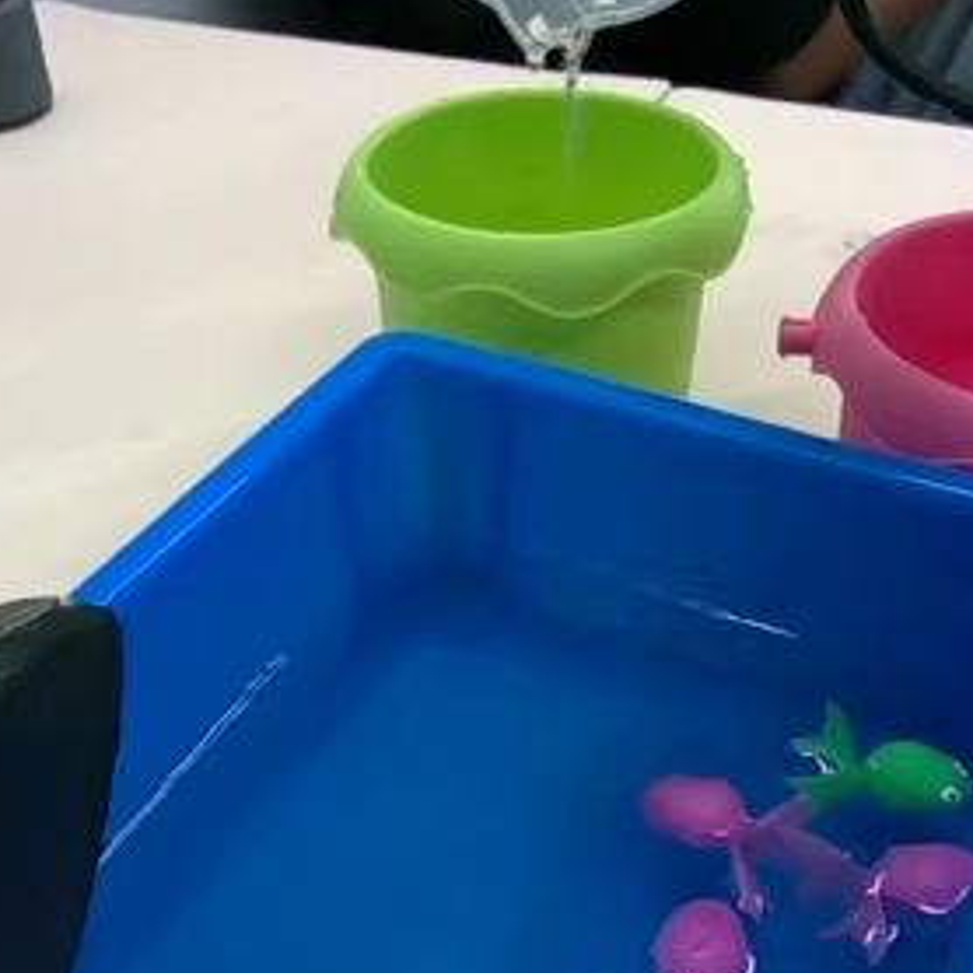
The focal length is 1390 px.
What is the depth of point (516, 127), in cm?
43.4
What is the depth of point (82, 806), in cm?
8.6
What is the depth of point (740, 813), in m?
0.313
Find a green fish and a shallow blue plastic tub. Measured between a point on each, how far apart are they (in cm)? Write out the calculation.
Green fish: at (904, 771), depth ≈ 31.2 cm
Shallow blue plastic tub: at (491, 593), depth ≈ 37.7 cm
Offset in the image plane ≈ 10.4 cm
Depth offset = 37.7 - 31.2 = 6.5 cm
Distance = sqrt(offset in the image plane^2 + depth offset^2) = sqrt(10.4^2 + 6.5^2) = 12.3 cm
